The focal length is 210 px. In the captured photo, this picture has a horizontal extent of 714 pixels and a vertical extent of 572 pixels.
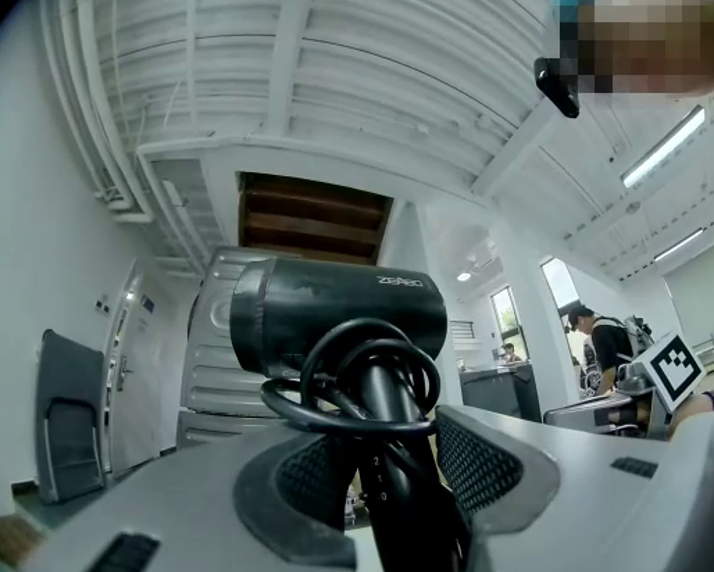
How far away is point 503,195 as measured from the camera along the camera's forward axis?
1.808 metres

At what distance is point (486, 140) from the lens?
1.376 m

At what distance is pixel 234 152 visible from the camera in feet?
4.179

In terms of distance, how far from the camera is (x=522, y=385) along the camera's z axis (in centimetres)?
125.3

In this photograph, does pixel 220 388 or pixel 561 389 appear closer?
pixel 220 388

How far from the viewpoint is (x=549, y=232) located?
2150 millimetres

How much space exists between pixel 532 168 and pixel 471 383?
6.766 ft

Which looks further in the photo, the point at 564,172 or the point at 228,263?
the point at 564,172

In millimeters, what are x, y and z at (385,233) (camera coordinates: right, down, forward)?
(271, -516, 2033)

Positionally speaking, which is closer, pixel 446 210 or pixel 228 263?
pixel 228 263

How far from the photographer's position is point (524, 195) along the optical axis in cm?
176.0

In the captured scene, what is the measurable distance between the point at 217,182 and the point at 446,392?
2158 mm

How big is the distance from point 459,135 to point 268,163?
144.6 centimetres

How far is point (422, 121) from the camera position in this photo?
4.356 feet

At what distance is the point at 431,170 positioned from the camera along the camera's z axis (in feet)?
5.501

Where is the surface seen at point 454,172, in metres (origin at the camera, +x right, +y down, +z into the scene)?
(0.857, -1.064, 1.691)

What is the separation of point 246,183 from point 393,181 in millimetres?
1181
